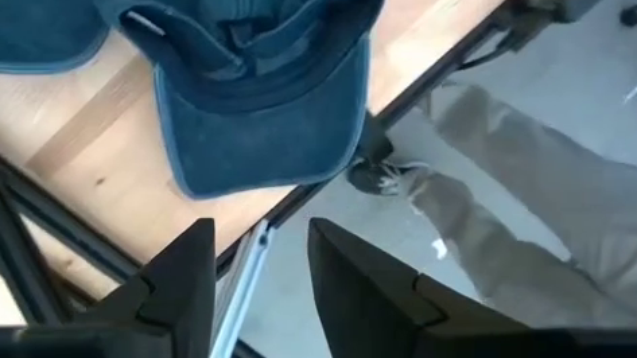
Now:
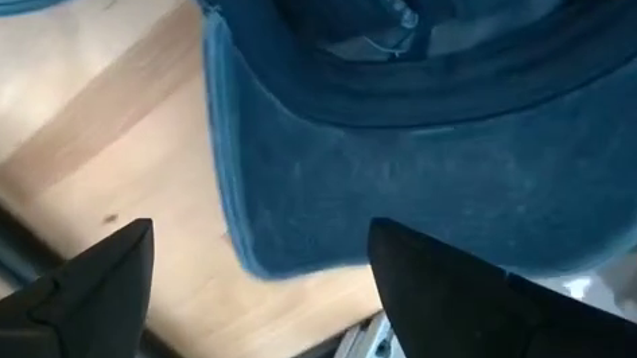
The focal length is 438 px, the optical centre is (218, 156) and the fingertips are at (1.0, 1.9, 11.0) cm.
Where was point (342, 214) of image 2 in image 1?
[228, 160]
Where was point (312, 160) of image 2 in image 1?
[209, 132]
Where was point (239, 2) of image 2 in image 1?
[168, 57]
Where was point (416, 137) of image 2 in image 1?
[257, 115]
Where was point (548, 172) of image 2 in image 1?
[317, 125]
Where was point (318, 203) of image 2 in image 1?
[215, 155]
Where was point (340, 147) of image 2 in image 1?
[222, 124]
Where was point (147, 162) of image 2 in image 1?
[120, 144]
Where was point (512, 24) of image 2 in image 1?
[292, 57]
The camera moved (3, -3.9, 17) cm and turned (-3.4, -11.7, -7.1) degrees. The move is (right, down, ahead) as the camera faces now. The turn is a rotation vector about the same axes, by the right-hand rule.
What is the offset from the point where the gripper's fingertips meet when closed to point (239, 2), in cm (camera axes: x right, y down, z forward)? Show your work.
In image 1: (168, 57)
Lens distortion: small
Without the rotation = (168, 57) rotated by (3.4, 11.7, 7.1) degrees = (272, 29)
Parallax in x = 272 - 239 = 33 px
Pixels from centre = 272 - 218 = 54 px
Depth = (focal length × move right - pixels from centre × move ahead) / parallax = (438 × 3 - 54 × 17) / 33 = (1314 - 918) / 33 = 396 / 33 = 12.0 cm
Right of the camera = (x - centre x) × depth / focal length = (239 - 218) × 12.0 / 438 = 0.6 cm
Down from the camera = (y - centre y) × depth / focal length = (2 - 156) × 12.0 / 438 = -4.2 cm
From the fingertips = (right, down, depth) - fingertips = (0.6, -4.2, 12.0) - (1.0, 1.9, 11.0) = (-0.4, -6.1, 1.0) cm
Between the fingers? no
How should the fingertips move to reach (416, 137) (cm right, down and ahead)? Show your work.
In image 1: (257, 115)
Lens distortion: small
Without the rotation = (257, 115) rotated by (3.4, 11.7, 7.1) degrees = (357, 97)
Parallax in x = 357 - 416 = -59 px
Pixels from centre = 357 - 218 = 139 px
Depth = (focal length × move right - pixels from centre × move ahead) / parallax = (438 × 3 - 139 × 17) / (-59) = (1314 - 2363) / (-59) = -1049 / (-59) = 17.8 cm
Right of the camera = (x - centre x) × depth / focal length = (416 - 218) × 17.8 / 438 = 8.0 cm
Down from the camera = (y - centre y) × depth / focal length = (137 - 156) × 17.8 / 438 = -0.8 cm
From the fingertips = (right, down, depth) - fingertips = (8.0, -0.8, 17.8) - (1.0, 1.9, 11.0) = (7.0, -2.7, 6.8) cm
Between the fingers? no
